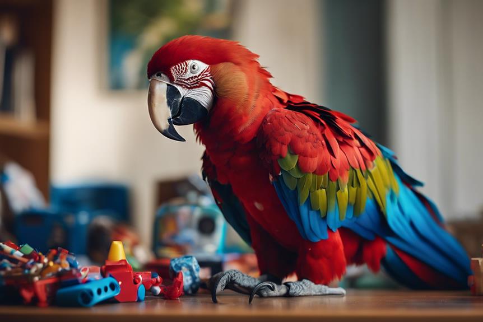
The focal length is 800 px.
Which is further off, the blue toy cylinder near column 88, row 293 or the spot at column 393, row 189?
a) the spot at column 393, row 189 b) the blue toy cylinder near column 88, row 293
a)
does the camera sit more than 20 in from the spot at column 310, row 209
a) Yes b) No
a)
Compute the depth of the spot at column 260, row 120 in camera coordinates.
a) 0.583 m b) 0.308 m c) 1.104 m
c)
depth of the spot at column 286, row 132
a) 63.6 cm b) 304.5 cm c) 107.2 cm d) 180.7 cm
c)
